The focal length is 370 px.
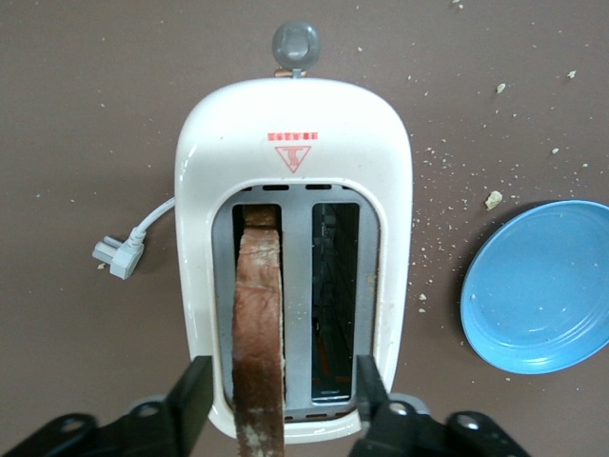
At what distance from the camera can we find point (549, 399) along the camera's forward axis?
45.1 cm

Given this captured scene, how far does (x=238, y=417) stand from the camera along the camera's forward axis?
13.3cm

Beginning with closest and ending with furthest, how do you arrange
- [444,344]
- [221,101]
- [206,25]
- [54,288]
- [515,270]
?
[221,101] → [206,25] → [54,288] → [515,270] → [444,344]

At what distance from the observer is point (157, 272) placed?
359mm

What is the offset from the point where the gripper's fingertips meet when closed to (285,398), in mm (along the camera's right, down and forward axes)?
(-3, 41, 64)

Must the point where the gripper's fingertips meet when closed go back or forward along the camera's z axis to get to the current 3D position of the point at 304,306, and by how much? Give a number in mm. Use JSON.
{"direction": "forward", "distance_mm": 46}

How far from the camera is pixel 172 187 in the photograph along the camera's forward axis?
1.101 feet

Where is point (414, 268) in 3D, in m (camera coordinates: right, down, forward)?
(0.111, 0.038, 0.382)

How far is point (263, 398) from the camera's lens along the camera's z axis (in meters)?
0.132

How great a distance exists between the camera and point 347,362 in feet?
0.766

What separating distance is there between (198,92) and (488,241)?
29.8 centimetres

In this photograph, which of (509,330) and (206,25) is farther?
(509,330)

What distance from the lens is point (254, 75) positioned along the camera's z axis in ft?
1.031

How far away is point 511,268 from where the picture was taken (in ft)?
1.255

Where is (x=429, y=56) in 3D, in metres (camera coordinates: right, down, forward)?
(0.107, -0.155, 0.322)

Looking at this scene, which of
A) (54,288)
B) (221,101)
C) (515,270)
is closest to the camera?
(221,101)

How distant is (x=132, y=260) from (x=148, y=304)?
0.203 ft

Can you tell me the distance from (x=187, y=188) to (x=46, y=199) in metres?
0.232

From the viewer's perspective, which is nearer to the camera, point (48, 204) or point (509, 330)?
point (48, 204)

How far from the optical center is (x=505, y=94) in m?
0.337

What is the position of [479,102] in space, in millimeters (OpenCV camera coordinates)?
(158, -120, 337)

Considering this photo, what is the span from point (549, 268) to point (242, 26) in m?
0.384

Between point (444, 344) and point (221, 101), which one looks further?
point (444, 344)

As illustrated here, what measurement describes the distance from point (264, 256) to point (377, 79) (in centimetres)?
23.1

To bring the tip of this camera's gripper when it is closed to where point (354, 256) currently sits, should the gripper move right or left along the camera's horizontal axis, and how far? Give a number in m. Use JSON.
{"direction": "right", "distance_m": 0.037}

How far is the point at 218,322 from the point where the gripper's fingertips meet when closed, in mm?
58

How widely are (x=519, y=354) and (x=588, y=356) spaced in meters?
0.073
